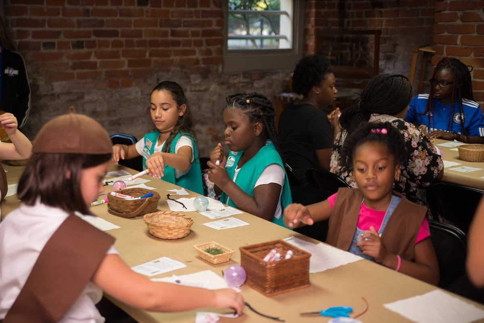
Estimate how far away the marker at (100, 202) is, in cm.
261.1
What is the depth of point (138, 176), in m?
2.55
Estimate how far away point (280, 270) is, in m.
1.65
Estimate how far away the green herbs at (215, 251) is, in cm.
188.2
